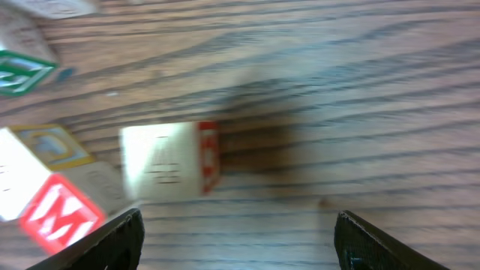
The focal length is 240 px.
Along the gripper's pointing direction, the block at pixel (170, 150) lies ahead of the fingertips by 7 millimetres.
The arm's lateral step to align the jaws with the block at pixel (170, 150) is 25 millimetres left.
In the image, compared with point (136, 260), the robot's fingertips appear higher.
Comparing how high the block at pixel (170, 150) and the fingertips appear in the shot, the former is higher.
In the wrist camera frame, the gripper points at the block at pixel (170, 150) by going up.
